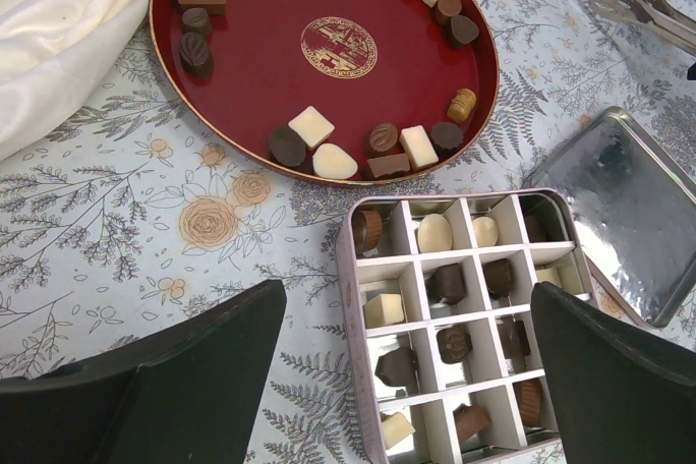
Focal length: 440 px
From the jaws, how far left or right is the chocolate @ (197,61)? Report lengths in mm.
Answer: left 166 mm
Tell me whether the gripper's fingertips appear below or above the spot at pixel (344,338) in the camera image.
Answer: above
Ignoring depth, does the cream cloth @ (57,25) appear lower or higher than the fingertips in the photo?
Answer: higher
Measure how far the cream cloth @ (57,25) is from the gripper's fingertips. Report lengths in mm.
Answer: 323 mm
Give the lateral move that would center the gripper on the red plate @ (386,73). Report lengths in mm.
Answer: left 25 mm
